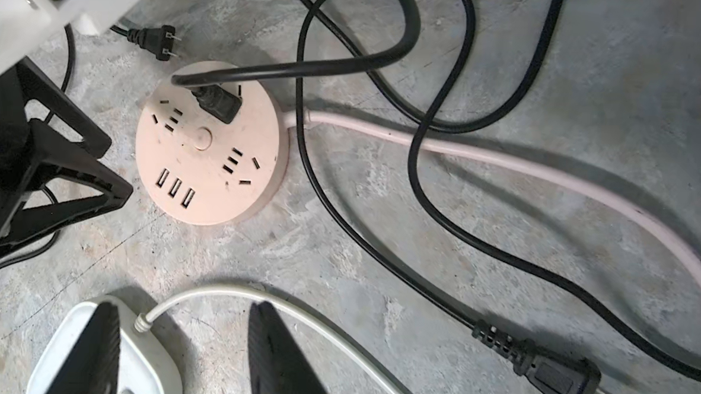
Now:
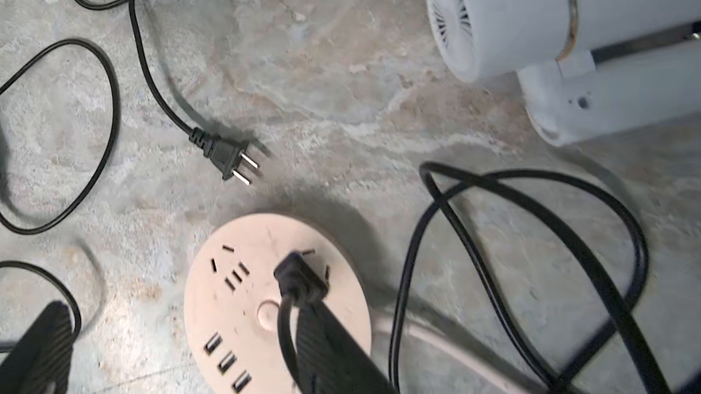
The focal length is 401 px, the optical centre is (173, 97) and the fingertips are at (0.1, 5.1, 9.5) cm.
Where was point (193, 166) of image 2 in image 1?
[137, 64]
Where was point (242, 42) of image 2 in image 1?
out of view
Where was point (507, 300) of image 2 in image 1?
[384, 76]
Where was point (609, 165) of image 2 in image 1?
out of view
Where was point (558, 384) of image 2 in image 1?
[425, 119]
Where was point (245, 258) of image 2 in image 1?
[177, 104]
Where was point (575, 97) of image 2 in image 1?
out of view
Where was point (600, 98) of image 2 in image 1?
out of view
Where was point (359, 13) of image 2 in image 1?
out of view
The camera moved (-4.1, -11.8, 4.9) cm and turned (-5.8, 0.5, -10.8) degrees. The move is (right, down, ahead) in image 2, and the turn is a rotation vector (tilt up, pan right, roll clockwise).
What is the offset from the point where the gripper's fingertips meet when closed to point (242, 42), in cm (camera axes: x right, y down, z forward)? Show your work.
Match in image 1: out of view, so can't triangulate
Depth: about 31.0 cm
Right of the camera: about 5.3 cm
Down from the camera: about -4.0 cm
From the fingertips = (right, down, depth) - fingertips = (5.3, -4.0, 31.0) - (0.1, 5.1, 9.5) = (5.2, -9.1, 21.5) cm
Is that point where the fingertips would close? no
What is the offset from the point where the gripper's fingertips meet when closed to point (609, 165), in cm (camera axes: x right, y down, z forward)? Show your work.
Match in image 1: out of view, so can't triangulate
Depth: about 21.6 cm
Right of the camera: about 23.6 cm
Down from the camera: about 3.5 cm
From the fingertips = (right, down, depth) - fingertips = (23.6, 3.5, 21.6) - (0.1, 5.1, 9.5) = (23.5, -1.6, 12.1) cm
Is that point where the fingertips would close? no
